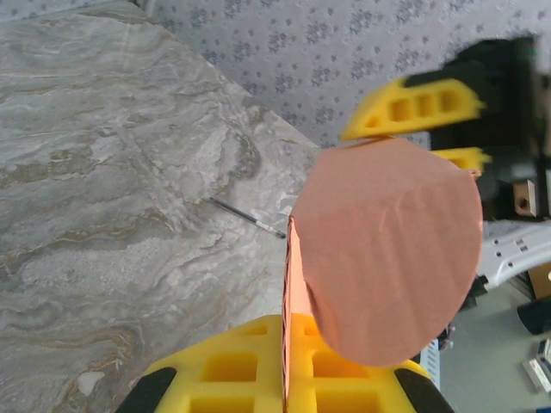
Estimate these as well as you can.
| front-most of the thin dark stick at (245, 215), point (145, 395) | point (145, 395) |
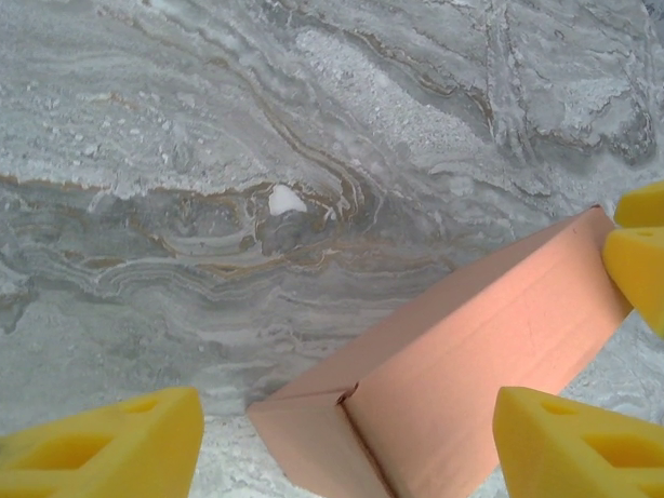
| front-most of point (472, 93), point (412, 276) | point (412, 276) |
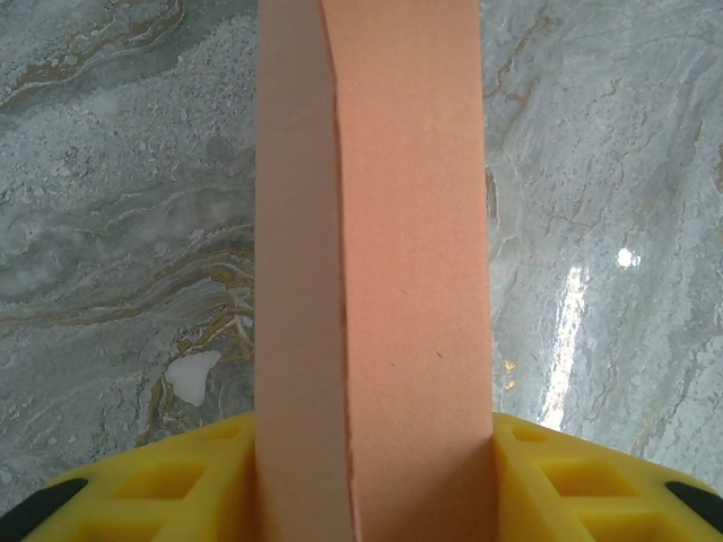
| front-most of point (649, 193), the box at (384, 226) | the box at (384, 226) |
